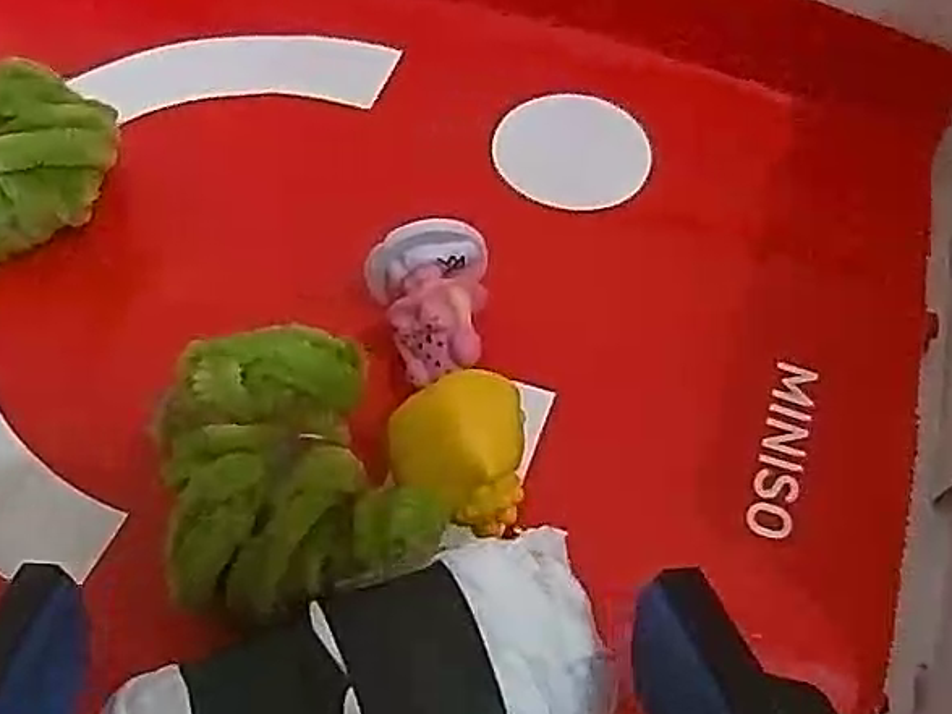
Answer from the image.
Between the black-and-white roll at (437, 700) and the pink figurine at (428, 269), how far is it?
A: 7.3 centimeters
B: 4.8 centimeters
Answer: A: 7.3 centimeters
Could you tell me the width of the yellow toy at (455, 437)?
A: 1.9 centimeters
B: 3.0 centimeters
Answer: A: 1.9 centimeters
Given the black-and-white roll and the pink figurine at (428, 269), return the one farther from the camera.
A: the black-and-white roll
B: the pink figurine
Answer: B: the pink figurine
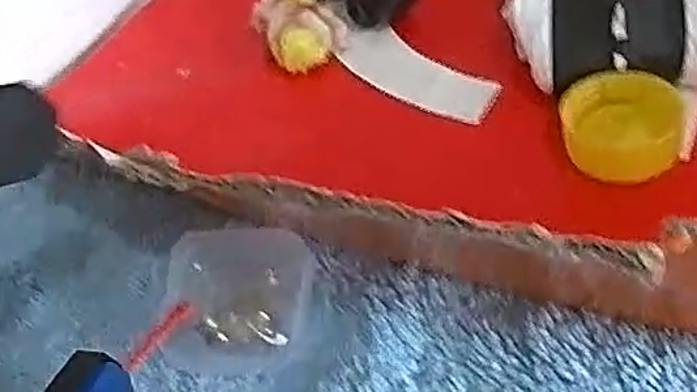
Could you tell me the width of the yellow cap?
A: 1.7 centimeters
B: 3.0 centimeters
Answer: B: 3.0 centimeters
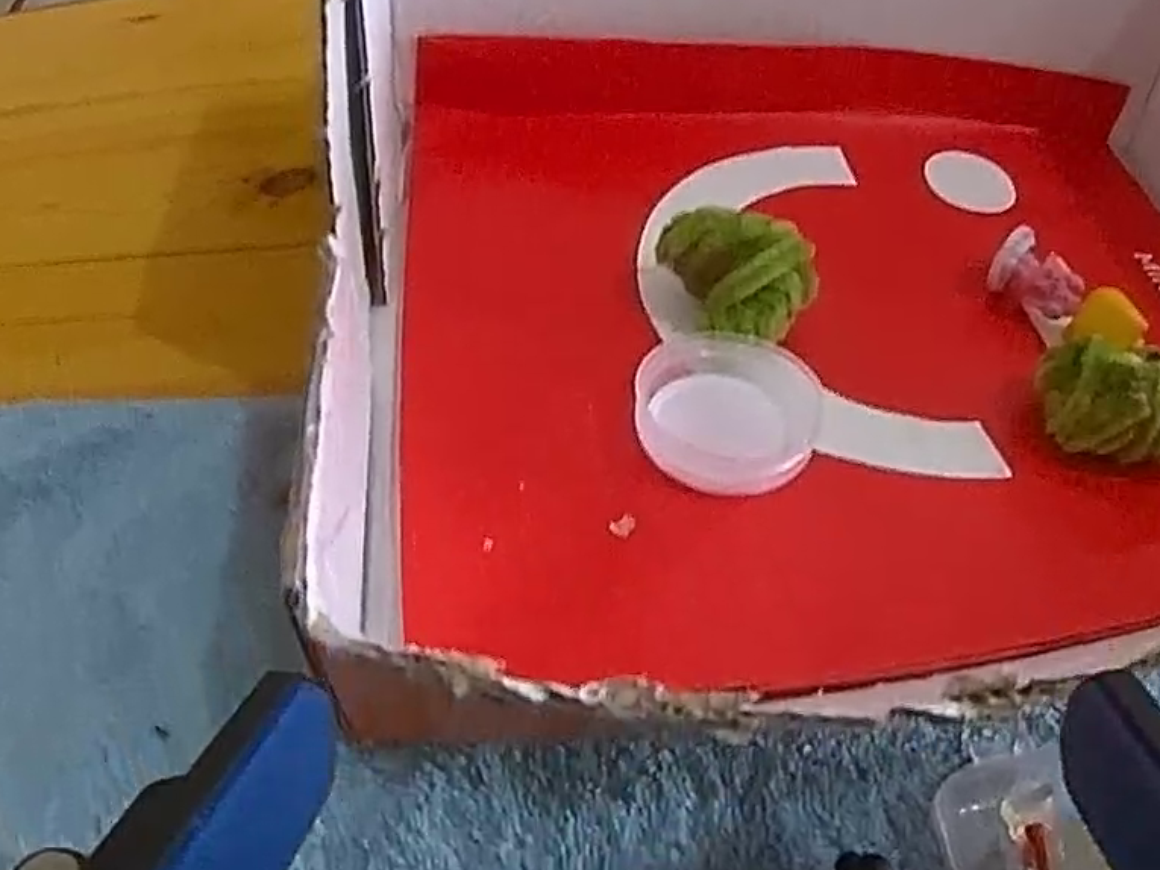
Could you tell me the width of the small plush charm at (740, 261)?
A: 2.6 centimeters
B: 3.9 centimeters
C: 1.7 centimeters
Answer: B: 3.9 centimeters
